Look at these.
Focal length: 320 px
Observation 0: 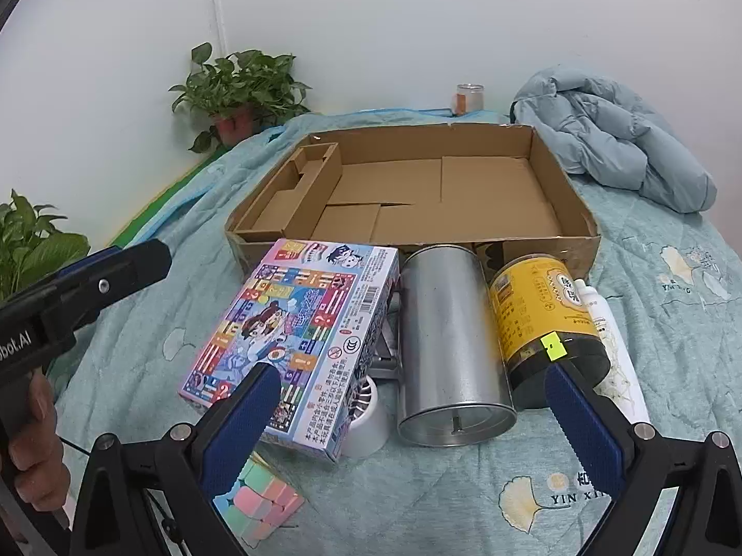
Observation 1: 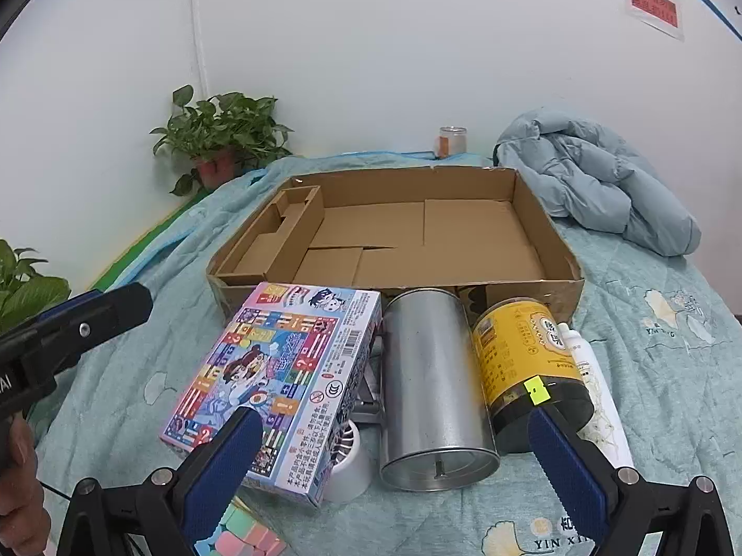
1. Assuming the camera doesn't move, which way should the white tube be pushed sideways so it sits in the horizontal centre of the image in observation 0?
Left.
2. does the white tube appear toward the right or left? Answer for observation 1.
Right.
